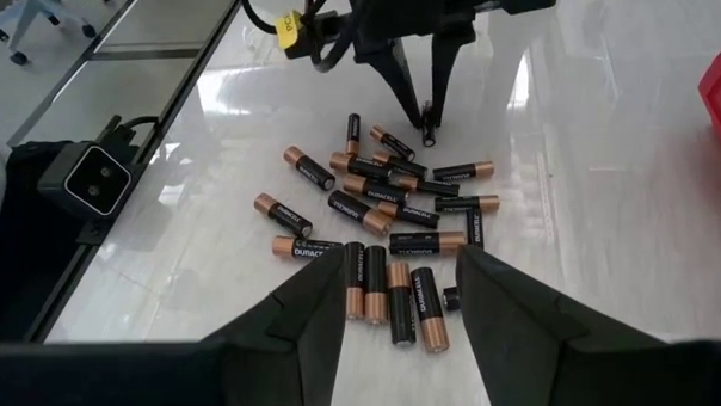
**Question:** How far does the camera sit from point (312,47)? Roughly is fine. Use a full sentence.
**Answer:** Point (312,47) appears at a camera distance of 27 centimeters.

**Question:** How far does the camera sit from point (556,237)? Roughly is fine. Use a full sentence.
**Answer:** Point (556,237) appears at a camera distance of 25 centimeters.

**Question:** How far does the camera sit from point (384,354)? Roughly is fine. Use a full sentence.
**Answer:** Point (384,354) appears at a camera distance of 23 centimeters.

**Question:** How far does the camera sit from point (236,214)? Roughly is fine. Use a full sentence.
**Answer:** Point (236,214) appears at a camera distance of 30 centimeters.

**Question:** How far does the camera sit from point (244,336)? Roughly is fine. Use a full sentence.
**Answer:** Point (244,336) appears at a camera distance of 6 centimeters.

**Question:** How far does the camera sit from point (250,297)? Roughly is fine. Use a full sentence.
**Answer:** Point (250,297) appears at a camera distance of 26 centimeters.

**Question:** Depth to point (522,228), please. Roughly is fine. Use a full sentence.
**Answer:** Point (522,228) lies at roughly 25 centimeters from the camera.

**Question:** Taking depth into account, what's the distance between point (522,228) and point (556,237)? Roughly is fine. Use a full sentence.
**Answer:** The vector from point (522,228) to point (556,237) has a length of 2 centimeters.

